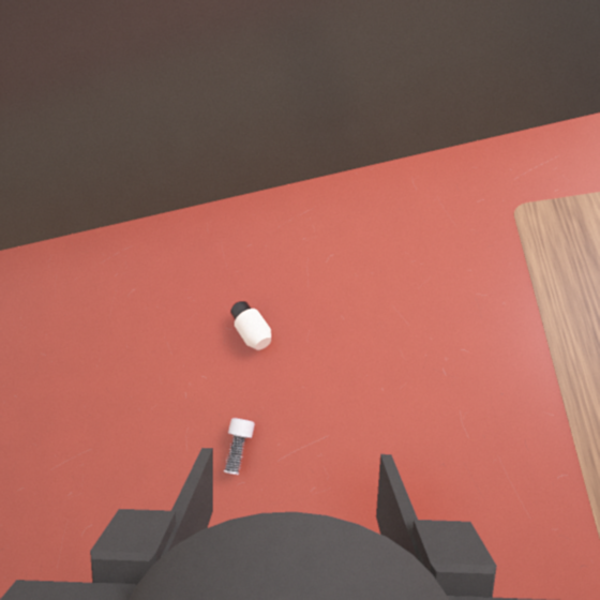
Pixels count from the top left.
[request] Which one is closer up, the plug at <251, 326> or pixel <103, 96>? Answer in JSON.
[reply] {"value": "plug at <251, 326>"}
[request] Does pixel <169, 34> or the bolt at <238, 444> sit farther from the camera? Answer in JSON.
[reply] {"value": "pixel <169, 34>"}
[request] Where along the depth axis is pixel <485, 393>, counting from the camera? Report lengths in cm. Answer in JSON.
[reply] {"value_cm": 21.9}
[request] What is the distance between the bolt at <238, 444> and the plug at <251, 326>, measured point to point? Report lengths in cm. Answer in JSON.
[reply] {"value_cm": 7.8}
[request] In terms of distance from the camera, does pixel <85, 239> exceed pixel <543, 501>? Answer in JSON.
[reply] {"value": true}
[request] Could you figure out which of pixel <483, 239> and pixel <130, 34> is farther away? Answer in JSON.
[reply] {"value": "pixel <130, 34>"}
